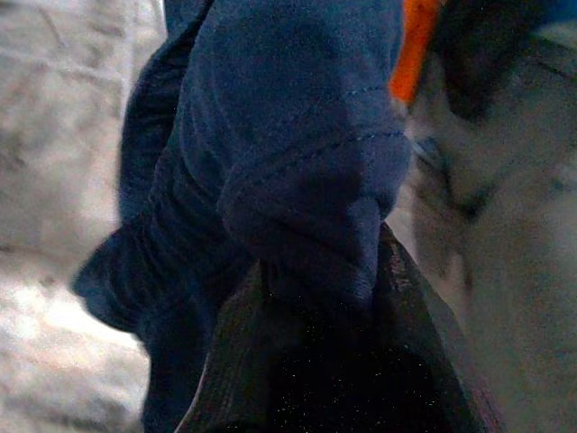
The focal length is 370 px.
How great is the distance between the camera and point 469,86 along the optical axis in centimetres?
94.8

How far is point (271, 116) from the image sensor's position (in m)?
0.07

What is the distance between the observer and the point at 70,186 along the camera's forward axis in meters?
0.95

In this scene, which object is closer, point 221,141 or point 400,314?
point 400,314

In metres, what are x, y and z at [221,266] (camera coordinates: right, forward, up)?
(-0.020, 0.111, -0.016)

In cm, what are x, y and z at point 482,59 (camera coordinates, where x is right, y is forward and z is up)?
(48.1, 90.7, 37.8)

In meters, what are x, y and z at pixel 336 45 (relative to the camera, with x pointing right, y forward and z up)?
(0.009, 0.069, 0.032)

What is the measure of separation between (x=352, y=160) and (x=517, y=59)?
987 mm

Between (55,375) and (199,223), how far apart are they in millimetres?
797

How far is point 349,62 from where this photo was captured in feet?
0.23

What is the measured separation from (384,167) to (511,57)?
3.249 ft

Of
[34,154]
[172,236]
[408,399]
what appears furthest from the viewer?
[34,154]

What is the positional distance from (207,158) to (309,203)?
39 millimetres

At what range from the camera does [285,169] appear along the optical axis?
64 mm

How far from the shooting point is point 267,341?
5.9 centimetres

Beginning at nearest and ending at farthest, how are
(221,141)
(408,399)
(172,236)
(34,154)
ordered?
1. (408,399)
2. (221,141)
3. (172,236)
4. (34,154)

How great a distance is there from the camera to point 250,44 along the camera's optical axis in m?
0.07

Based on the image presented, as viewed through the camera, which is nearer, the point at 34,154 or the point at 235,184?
the point at 235,184

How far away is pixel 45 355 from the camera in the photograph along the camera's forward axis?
0.73 metres

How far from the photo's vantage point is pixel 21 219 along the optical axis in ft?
2.90

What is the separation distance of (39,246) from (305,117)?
982 millimetres

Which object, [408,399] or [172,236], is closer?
[408,399]

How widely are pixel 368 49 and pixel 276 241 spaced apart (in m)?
0.04
